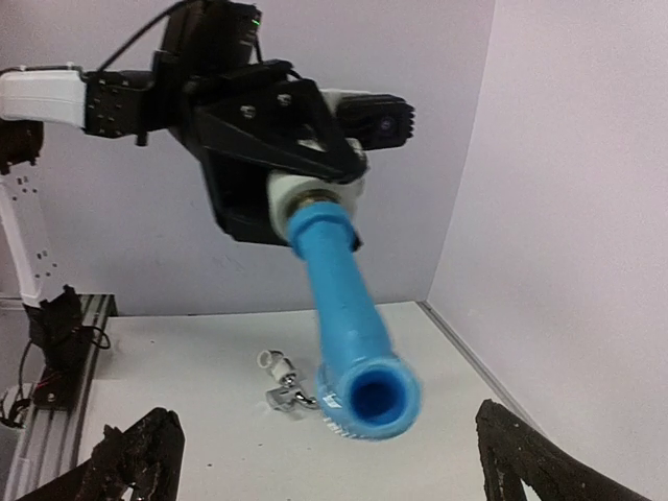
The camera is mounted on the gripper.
- the spot at pixel (242,17) depth estimate: 8.5 inches
- held white fitting visible: Yes
